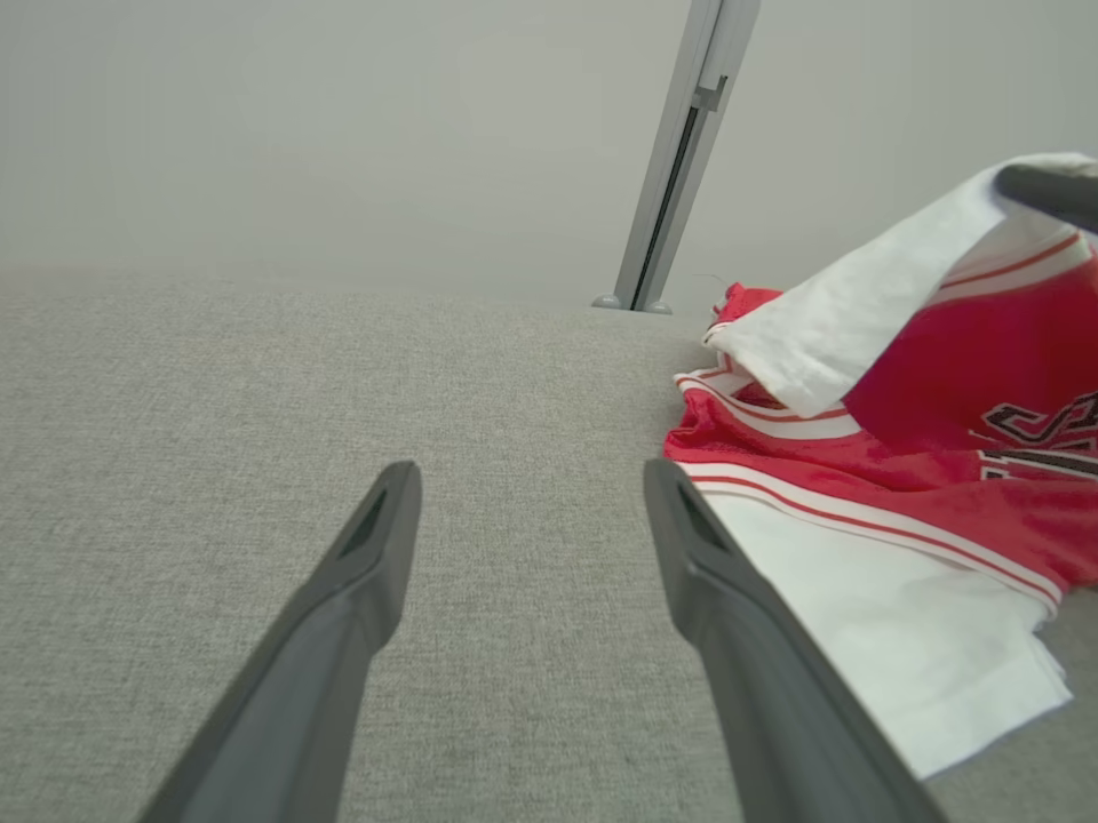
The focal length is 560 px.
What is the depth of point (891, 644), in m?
0.185
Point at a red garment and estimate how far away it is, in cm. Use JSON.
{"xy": [975, 472], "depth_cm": 24.7}
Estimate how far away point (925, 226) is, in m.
0.205
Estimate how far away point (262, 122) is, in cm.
56.0
